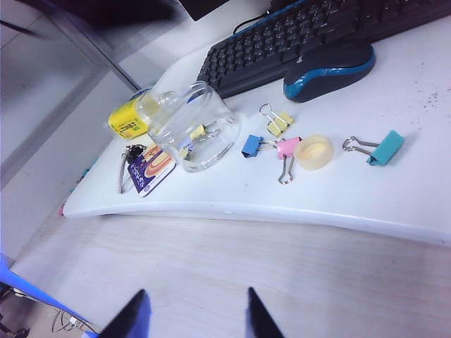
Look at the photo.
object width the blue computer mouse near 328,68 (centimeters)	5
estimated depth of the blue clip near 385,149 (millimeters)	234
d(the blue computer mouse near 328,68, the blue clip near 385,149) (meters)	0.12
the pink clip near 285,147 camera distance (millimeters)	313
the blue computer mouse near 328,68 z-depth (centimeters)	32
